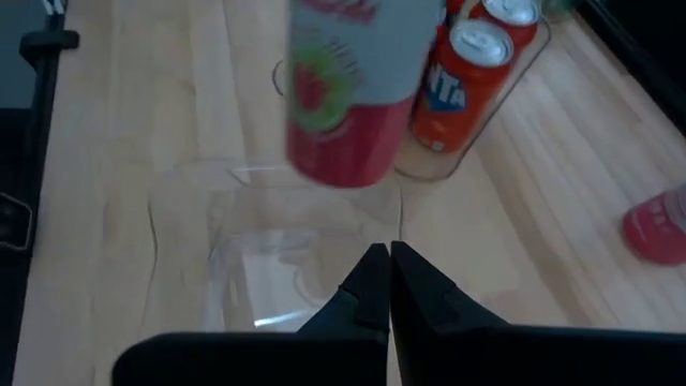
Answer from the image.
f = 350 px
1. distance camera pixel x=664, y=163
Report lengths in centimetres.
40.9 centimetres
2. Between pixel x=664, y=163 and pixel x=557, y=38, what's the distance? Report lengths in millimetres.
224 millimetres
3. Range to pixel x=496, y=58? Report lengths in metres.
0.285 metres
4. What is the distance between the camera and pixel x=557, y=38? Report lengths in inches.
19.8 inches
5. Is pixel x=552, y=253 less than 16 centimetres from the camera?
no
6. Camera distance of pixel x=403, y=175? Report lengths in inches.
14.7 inches
